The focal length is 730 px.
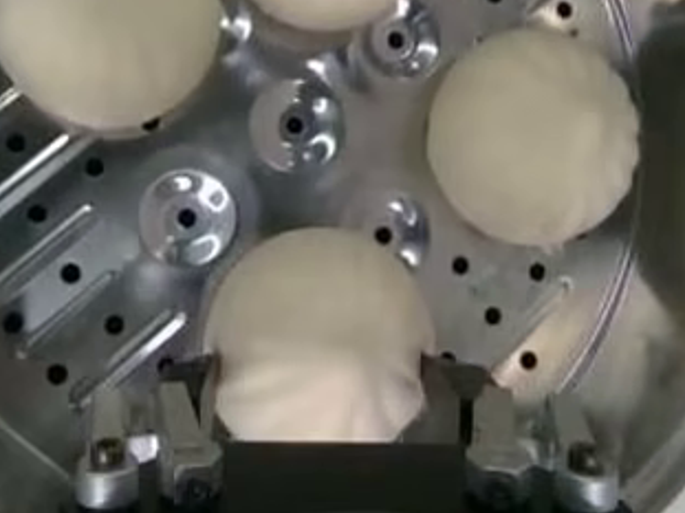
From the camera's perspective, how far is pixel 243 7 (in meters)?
0.256

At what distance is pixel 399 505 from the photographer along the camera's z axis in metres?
0.150

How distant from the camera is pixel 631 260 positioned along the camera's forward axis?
0.921 ft

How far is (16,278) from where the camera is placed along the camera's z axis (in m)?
0.236

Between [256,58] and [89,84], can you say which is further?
[256,58]

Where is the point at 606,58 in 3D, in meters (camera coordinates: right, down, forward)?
(0.098, -0.074, 0.276)

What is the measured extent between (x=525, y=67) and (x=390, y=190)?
63mm

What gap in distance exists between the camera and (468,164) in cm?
25.3

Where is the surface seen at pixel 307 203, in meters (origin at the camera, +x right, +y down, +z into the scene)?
(-0.013, -0.019, 0.262)

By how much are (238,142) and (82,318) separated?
3.19 inches

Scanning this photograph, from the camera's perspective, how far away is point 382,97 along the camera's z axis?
26.8 cm

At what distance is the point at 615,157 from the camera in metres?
0.249

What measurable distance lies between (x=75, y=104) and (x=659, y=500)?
0.699 ft

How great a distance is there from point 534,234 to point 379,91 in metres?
0.075

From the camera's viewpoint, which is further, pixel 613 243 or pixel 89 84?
pixel 613 243

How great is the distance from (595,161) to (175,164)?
142 millimetres

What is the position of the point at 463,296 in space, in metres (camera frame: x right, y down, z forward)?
(0.044, 0.014, 0.275)

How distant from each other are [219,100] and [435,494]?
157mm

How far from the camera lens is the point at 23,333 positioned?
237 millimetres

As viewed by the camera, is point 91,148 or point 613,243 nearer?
point 91,148

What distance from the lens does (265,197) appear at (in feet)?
0.849
